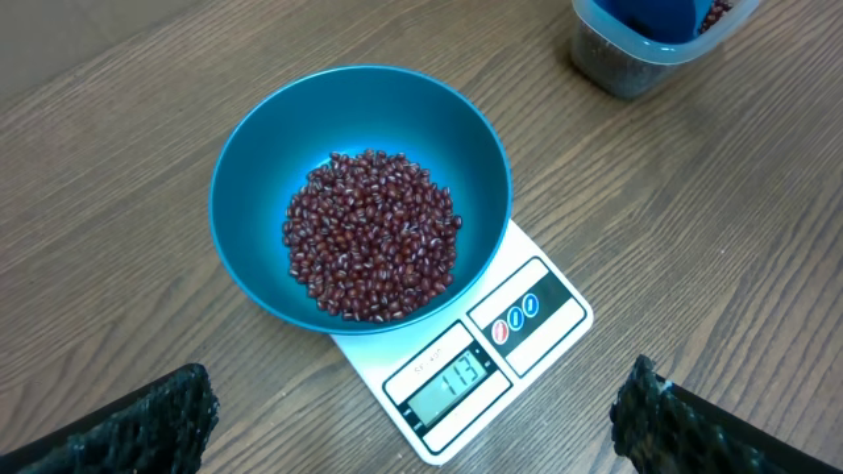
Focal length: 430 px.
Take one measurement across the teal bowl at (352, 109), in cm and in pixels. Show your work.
Real size ≈ 16.6 cm
Edges: (210, 200), (511, 200)
Size in the image = 511 - 210 = 301 px
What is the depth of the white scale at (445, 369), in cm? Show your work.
Real size ≈ 15.2 cm
Edges: (382, 404), (560, 271)
Size in the image = √((560 - 382)² + (404 - 271)²) = 222 px
Depth = focal length × real size / size in the image = 430 × 15.2 / 222 = 29.4 cm
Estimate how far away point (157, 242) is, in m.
0.331
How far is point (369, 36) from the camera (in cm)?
41.6
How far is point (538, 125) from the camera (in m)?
0.376
